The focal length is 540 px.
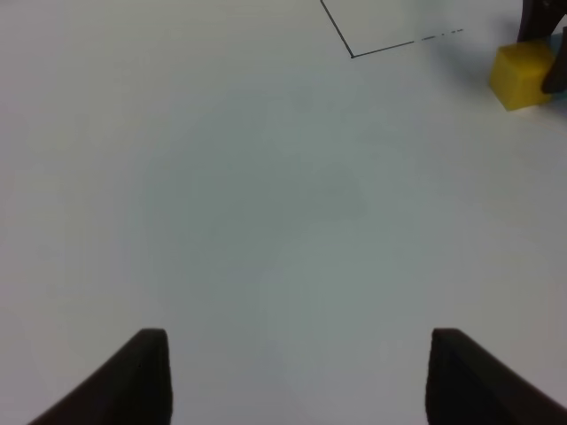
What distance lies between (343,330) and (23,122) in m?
0.344

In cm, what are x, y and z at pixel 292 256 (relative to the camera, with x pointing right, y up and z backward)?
(0.3, -3.0, -40.4)

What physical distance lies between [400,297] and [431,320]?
26 millimetres

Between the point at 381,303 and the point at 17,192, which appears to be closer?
the point at 381,303

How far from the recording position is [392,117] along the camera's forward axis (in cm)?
48.2

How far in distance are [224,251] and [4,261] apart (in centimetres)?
16.5

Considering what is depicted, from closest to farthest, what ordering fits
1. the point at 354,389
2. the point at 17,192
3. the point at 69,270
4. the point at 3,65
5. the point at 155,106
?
the point at 354,389 < the point at 69,270 < the point at 17,192 < the point at 155,106 < the point at 3,65

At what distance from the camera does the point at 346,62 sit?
0.525 metres

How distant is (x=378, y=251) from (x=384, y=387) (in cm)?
29.8

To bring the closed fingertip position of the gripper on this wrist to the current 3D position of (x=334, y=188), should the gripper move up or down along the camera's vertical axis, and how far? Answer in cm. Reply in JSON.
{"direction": "up", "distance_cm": 5.3}

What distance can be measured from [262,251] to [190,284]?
0.059m

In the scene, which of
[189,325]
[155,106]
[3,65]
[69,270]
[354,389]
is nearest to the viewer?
[354,389]

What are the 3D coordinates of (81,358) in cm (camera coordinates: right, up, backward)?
(-13.9, -9.6, -36.4)

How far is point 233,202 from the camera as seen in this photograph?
0.434 m

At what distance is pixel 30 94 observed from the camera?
0.512 meters

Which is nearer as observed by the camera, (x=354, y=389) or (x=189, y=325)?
(x=354, y=389)

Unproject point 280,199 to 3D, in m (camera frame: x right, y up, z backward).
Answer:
(-0.006, 0.013, -0.435)

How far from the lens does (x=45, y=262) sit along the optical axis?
407 mm

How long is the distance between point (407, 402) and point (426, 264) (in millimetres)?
311

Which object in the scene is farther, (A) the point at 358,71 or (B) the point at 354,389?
(A) the point at 358,71

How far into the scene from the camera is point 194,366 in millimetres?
100

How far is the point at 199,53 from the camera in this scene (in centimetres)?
53.8

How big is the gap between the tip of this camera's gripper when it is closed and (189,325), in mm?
266

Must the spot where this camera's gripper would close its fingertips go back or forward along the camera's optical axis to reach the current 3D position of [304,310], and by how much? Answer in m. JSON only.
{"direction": "forward", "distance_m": 0.255}

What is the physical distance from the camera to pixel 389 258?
1.315 feet

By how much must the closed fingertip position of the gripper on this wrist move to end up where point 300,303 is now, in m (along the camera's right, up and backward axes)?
(0.005, -0.032, -0.258)

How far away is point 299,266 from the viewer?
1.308ft
